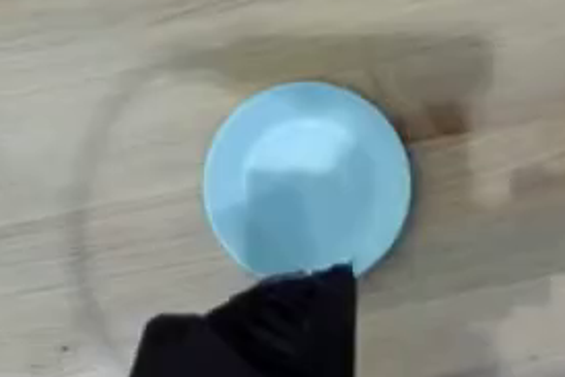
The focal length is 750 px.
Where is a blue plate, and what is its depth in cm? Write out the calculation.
Pixel: (308, 169)
Endpoints: (205, 179), (409, 179)
Size in pixels = 409 − 205 = 204 px
Real size ≈ 11.4 cm
Depth = focal length × real size ÷ size in pixels = 750 × 11.4 ÷ 204 = 41.9 cm
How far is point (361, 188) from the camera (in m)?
0.423
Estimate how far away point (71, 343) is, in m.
0.430
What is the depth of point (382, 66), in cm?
42.0
